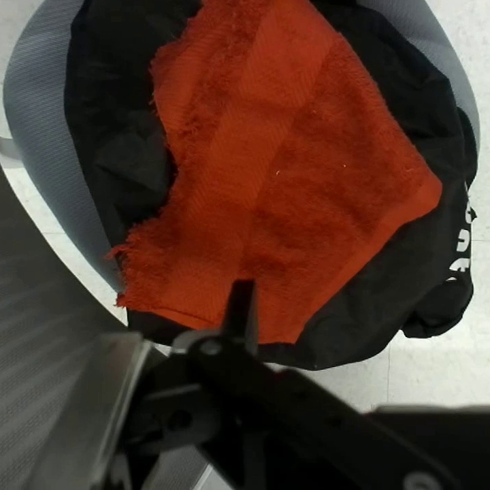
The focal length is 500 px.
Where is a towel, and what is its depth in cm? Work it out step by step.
Location: (305, 181)
Endpoints: (154, 90), (341, 286)
Apparent size = sqrt((341 - 154)^2 + (286 - 90)^2) = 271 px
Actual size: about 22.6 cm
Depth = focal length * actual size / apparent size = 500 * 22.6 / 271 = 41.7 cm
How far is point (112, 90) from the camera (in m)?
0.421
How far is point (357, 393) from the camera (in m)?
1.190
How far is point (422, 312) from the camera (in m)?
0.519
